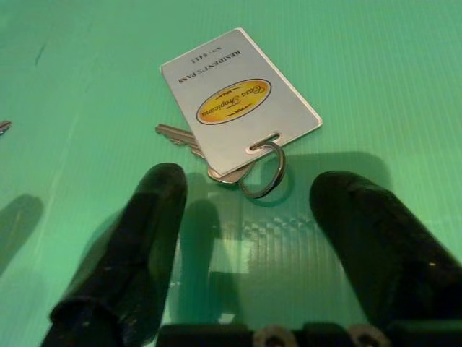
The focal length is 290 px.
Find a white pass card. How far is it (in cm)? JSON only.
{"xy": [238, 97], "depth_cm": 13.7}
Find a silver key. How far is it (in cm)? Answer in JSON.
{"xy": [177, 134], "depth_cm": 13.6}
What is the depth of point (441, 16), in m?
0.137
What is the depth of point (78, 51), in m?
0.198
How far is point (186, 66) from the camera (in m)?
0.161
